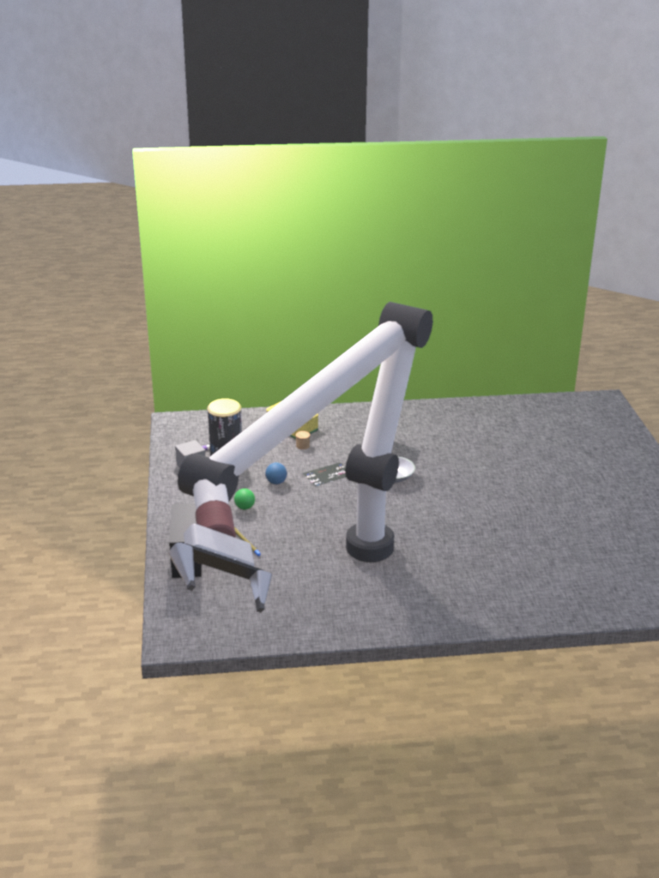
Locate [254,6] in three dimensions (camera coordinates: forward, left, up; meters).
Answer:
(4.176, 0.277, 1.595)

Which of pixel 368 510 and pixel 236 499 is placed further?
pixel 236 499

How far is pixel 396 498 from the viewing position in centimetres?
215.8

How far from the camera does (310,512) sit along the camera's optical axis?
6.944ft

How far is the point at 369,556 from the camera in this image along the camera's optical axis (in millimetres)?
1970

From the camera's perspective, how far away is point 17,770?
2.666 m

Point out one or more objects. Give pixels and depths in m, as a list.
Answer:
- can (223, 423): 2.198 m

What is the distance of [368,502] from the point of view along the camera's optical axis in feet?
6.350

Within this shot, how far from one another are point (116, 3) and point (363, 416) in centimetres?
432.6

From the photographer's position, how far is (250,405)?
2.811 m

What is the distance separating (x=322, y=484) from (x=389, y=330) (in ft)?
1.455

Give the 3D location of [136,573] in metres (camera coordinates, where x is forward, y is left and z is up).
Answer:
(3.326, 0.568, -0.394)

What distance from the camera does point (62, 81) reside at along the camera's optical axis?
250.82 inches

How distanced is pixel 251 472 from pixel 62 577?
1284 mm

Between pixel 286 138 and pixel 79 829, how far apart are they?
2830mm

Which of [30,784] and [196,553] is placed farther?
[30,784]

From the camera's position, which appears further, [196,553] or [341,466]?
[341,466]

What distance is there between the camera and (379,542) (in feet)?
6.480
